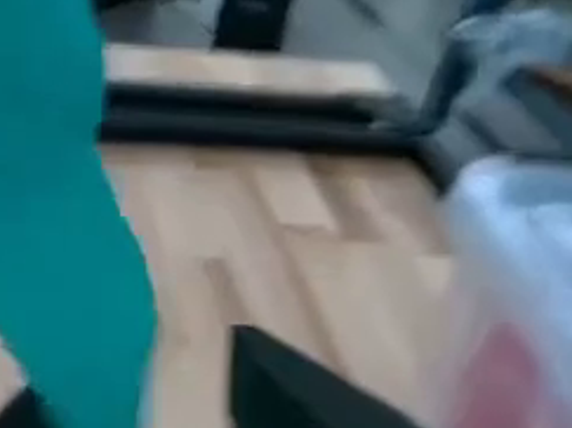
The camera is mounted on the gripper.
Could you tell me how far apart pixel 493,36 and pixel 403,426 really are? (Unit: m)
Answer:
around 1.876 m
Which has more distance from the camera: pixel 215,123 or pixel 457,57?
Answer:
pixel 457,57
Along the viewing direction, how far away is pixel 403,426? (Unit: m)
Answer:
around 0.078 m
